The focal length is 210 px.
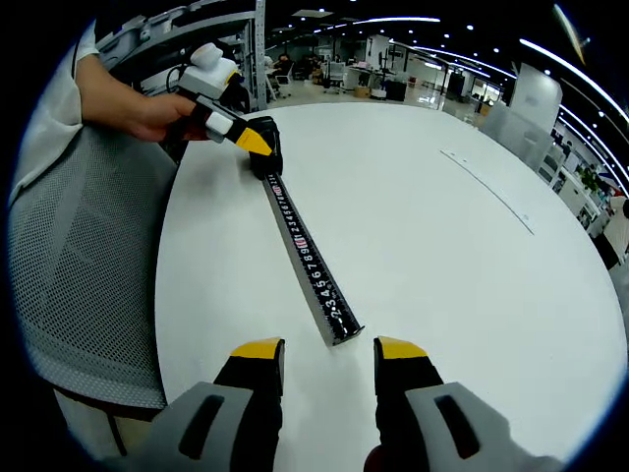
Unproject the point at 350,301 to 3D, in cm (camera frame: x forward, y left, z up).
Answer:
(17.9, -2.4, -5.3)

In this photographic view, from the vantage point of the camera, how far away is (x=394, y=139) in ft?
1.420

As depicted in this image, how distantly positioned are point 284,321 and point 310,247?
74 mm

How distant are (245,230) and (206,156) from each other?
262 millimetres

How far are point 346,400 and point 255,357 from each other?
0.094 m

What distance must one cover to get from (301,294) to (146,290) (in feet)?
0.646

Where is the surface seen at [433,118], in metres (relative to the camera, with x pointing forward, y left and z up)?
(0.666, -0.458, 0.512)

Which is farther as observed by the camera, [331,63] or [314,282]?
[331,63]

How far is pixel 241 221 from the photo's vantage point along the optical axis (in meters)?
0.238

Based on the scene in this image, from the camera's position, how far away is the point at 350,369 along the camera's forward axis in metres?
0.141

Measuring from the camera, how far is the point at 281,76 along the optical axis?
3595mm

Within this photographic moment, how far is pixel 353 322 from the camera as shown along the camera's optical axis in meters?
0.151

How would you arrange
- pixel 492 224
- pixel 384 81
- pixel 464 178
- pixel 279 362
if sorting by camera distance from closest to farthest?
pixel 279 362 → pixel 492 224 → pixel 464 178 → pixel 384 81

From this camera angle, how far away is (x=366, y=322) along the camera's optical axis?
16.7 centimetres

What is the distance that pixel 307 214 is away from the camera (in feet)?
0.816

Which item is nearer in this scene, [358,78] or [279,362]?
[279,362]

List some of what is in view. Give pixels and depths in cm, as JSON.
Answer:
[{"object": "case", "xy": [269, 160], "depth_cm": 27.7}, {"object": "white power strip", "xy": [486, 190], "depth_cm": 32.8}]

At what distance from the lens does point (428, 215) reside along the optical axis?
25.9 cm
